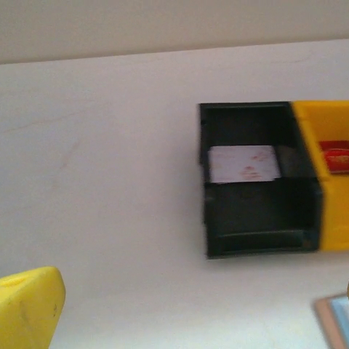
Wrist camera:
Q: Report the depth value at the red card at (341, 156).
A: 15.4 in.
Q: What left-right shift would put the TCP in line with the white card at (243, 164)?
A: 2.1 in to the right.
Q: How far does the arm still need to advance before the fingertips are even with the white card at (243, 164)?
A: 11.4 in.
Q: How far do I need to slide sideways to line up with the red card at (341, 156)?
A: 7.5 in to the right.
